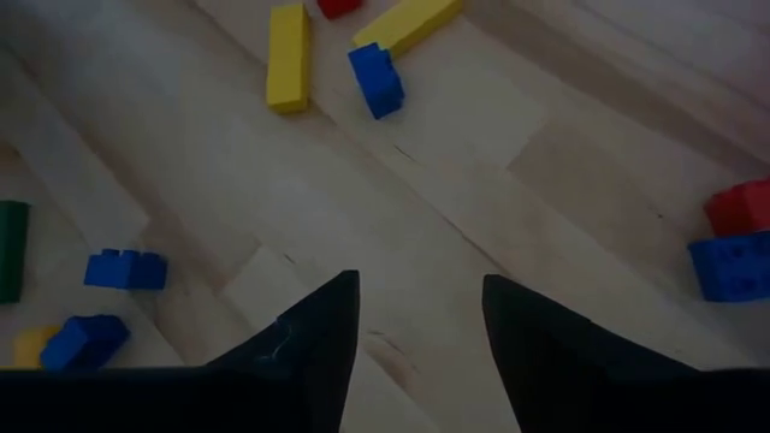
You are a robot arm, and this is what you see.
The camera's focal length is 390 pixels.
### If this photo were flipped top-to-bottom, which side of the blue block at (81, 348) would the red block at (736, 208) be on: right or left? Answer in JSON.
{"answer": "right"}

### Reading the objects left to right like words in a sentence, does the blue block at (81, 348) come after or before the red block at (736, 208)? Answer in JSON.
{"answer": "before"}

